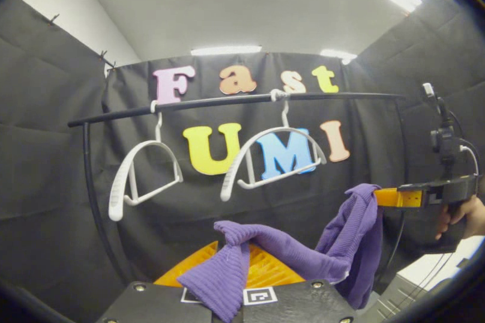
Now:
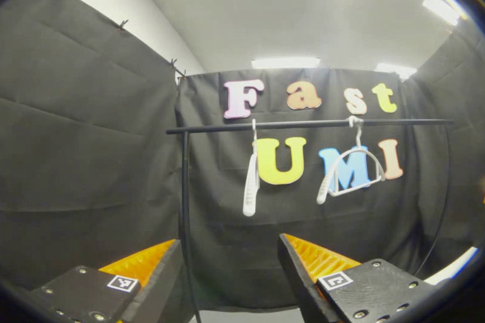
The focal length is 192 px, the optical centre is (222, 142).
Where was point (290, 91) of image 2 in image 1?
[223, 76]
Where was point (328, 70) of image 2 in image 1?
[265, 54]
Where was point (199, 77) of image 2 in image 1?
[128, 68]
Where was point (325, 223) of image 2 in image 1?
[272, 211]
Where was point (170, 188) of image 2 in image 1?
[101, 188]
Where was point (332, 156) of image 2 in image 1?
[270, 142]
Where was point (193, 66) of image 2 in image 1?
[128, 59]
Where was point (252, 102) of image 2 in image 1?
[182, 90]
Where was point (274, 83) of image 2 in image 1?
[206, 68]
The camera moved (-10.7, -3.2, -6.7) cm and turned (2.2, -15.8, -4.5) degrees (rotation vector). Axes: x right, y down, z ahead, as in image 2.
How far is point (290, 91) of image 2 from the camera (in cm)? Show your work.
In image 1: (223, 76)
Lens distortion: too large to triangulate
Depth by eye ≈ 122.0 cm
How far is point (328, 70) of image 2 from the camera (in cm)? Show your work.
In image 1: (265, 54)
Lens distortion: too large to triangulate
Depth by eye ≈ 122.6 cm
